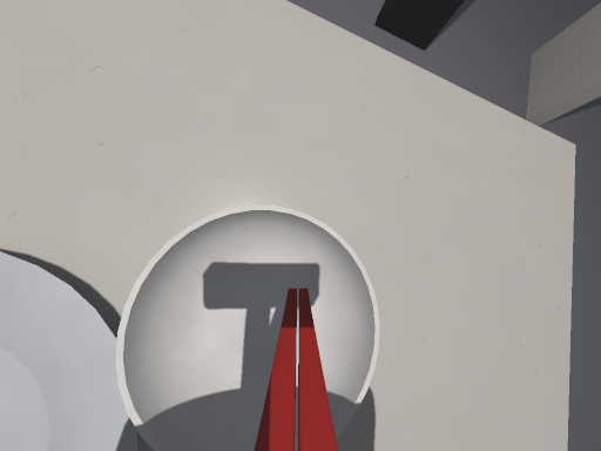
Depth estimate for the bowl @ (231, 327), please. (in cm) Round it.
Roughly 14 centimeters.
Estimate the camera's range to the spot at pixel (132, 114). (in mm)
About 150 millimeters.
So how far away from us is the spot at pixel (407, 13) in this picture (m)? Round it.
About 1.05 meters.
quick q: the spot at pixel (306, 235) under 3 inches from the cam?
no
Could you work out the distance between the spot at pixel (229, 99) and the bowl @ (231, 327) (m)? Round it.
I get 0.17 meters.
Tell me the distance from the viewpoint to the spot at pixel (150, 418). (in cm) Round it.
It's 10 centimeters away.
